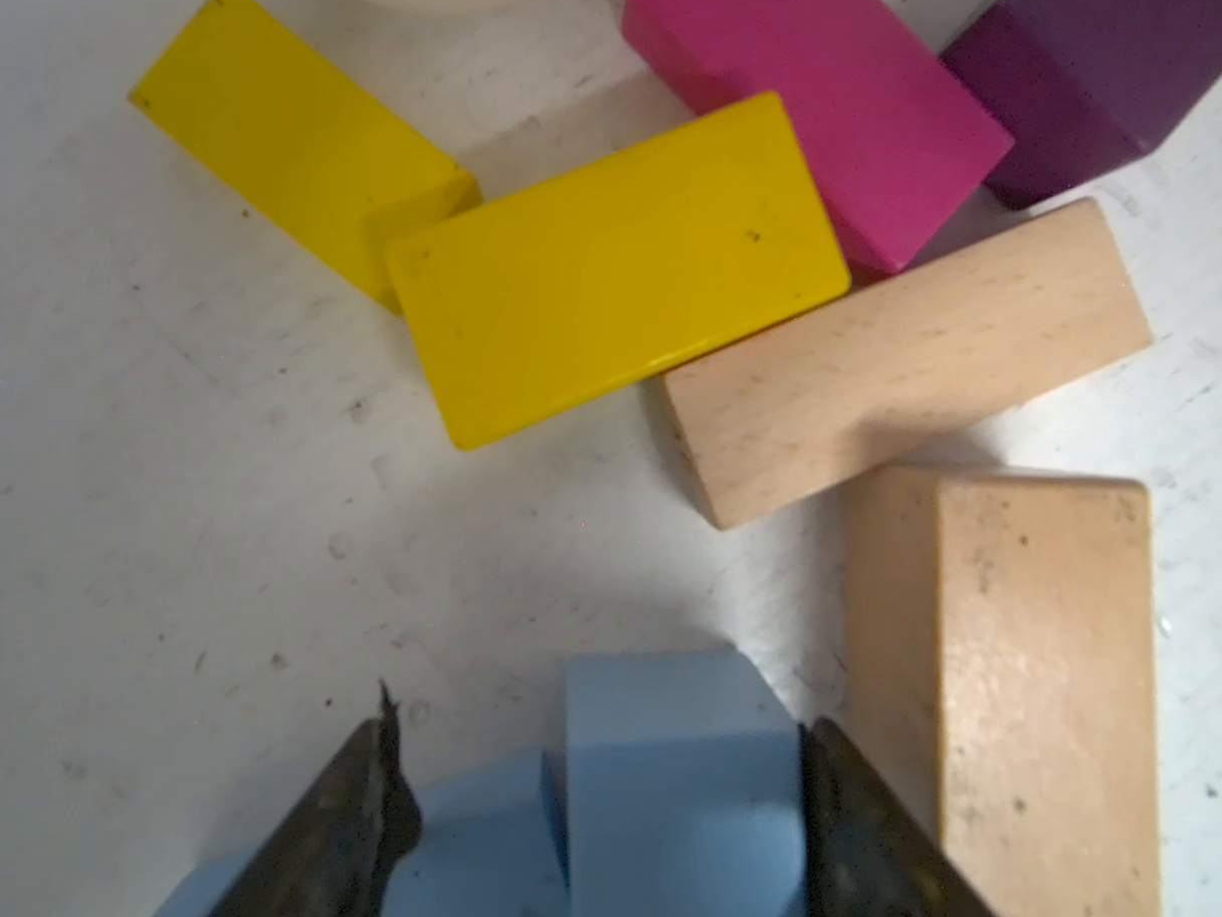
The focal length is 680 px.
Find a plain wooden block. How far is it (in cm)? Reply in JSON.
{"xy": [1007, 319], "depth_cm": 10.5}
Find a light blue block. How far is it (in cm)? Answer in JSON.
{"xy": [685, 754], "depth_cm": 8.3}
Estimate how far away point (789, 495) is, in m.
0.103
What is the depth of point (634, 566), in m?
0.116
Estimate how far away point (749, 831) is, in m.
0.081
